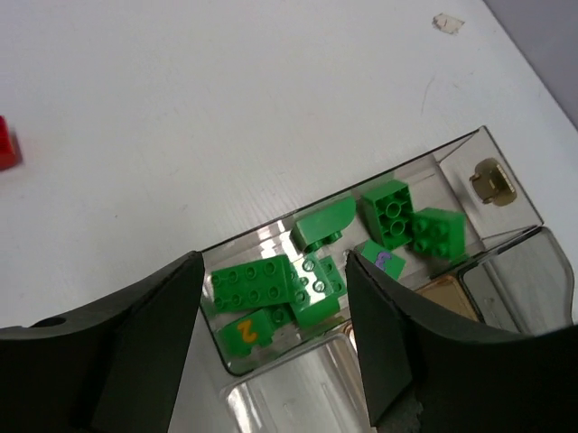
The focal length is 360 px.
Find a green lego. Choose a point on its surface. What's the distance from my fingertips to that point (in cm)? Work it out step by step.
Where the fingertips would meet: pixel (274, 261), depth ≈ 14.9 cm
Green lego: pixel (388, 207), depth ≈ 27.3 cm
Forward = object depth - fingertip depth = 27.3 - 14.9 = 12.4 cm
Right of the fingertips ≈ 8.3 cm
Down from the fingertips ≈ -2.7 cm
Straight-line distance = √(forward² + right² + down²) = √(12.4² + 8.3² + (-2.7)²) = 15.2 cm
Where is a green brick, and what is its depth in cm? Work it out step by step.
Position in the image: (384, 259)
Edges: (359, 245), (402, 270)
Size in pixels = √((402 - 359)² + (270 - 245)²) = 50 px
Actual size ≈ 3.5 cm
Distance = focal length × actual size / size in pixels = 360 × 3.5 / 50 = 25.2 cm
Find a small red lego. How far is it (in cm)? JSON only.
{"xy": [9, 158], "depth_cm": 26.3}
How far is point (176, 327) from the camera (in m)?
0.117
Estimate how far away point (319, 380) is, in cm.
26.3
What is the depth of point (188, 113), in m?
0.301
